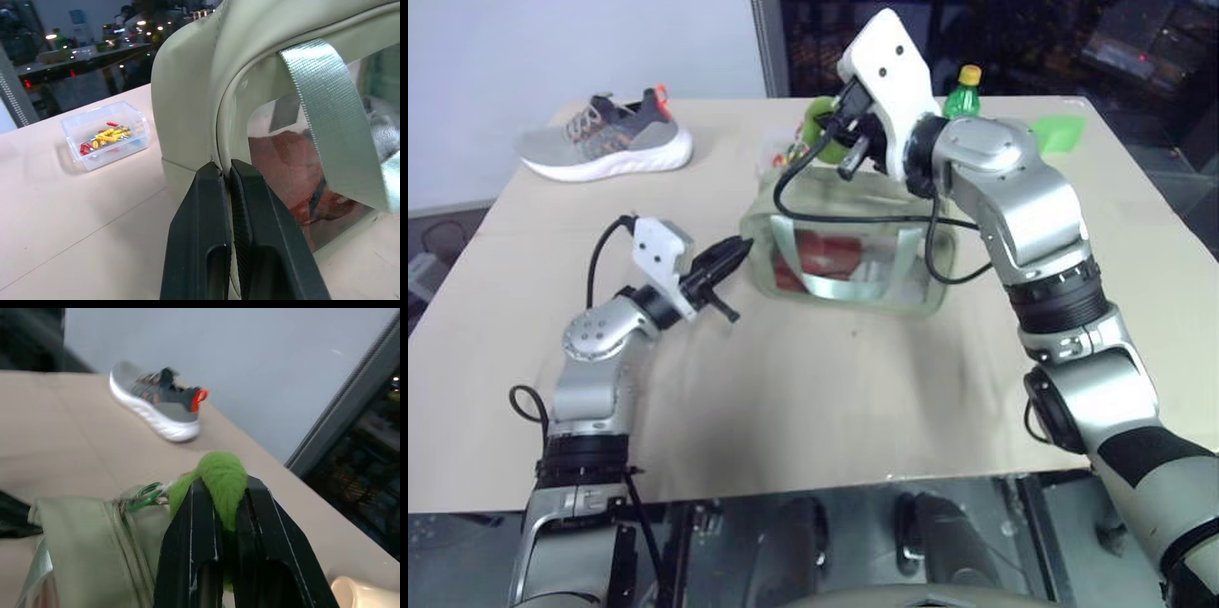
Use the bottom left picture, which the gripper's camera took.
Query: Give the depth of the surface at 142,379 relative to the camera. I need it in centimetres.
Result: 52.1 centimetres from the camera.
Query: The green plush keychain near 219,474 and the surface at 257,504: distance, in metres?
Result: It comes to 0.016 metres.
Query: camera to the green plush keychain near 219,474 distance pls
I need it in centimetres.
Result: The green plush keychain near 219,474 sits about 7.7 centimetres away.
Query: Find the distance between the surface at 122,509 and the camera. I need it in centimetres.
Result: The surface at 122,509 sits about 12.5 centimetres away.
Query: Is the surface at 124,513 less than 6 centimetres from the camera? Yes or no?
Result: No.
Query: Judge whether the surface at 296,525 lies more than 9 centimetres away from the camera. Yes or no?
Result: No.
